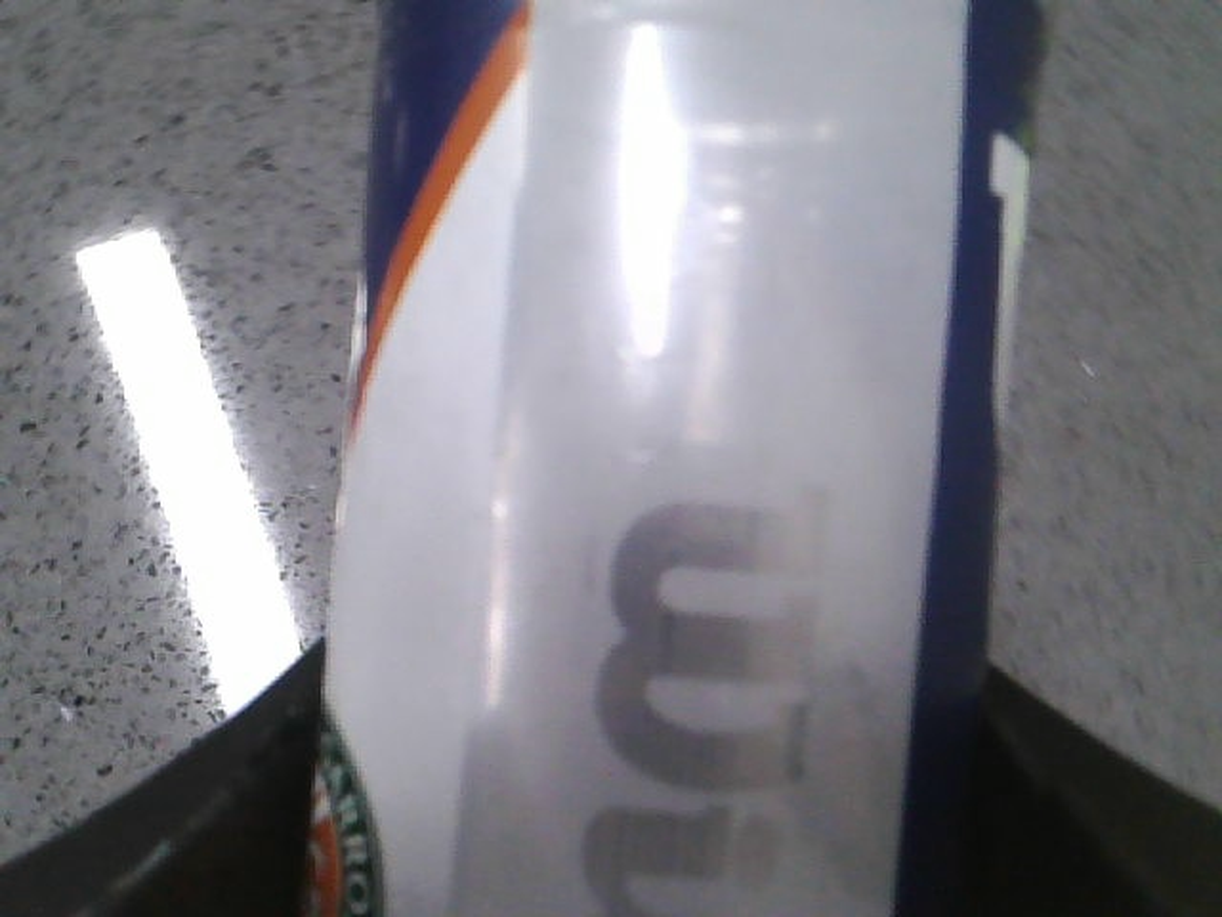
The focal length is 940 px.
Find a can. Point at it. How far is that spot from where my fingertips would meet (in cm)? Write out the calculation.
Where the fingertips would meet: at (629, 694), depth ≈ 11.7 cm
Can: at (663, 543), depth ≈ 6.9 cm
Forward = object depth − fingertip depth = 6.9 − 11.7 = -4.8 cm
Right of the fingertips ≈ 0.1 cm
Down from the fingertips ≈ -2.4 cm
Straight-line distance = √(forward² + right² + down²) = √((-4.8)² + 0.1² + (-2.4)²) = 5.4 cm
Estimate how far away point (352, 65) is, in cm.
25.4
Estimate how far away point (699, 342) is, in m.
0.069
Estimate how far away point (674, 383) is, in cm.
6.9
